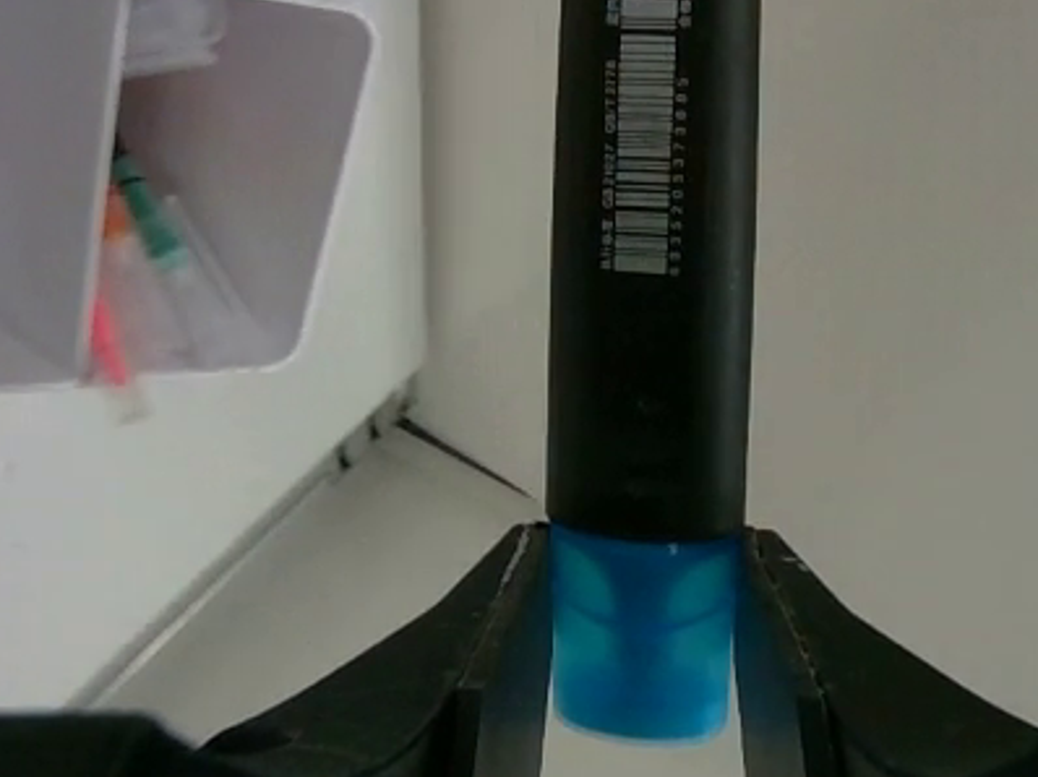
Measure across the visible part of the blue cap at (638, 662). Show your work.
Physical size ≈ 2.6 cm
Endpoints: (634, 740), (646, 542)
Size in the image = sqrt((646 - 634)^2 + (740 - 542)^2) = 198 px
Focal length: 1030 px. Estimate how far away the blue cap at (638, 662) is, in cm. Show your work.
Depth = focal length * physical size / size in the image = 1030 * 2.6 / 198 = 13.5 cm
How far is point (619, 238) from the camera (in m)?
0.120
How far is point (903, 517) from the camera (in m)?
0.502
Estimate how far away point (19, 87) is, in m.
0.198
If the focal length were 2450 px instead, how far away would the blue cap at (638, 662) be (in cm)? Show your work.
Depth = focal length * physical size / size in the image = 2450 * 2.6 / 198 = 32.2 cm
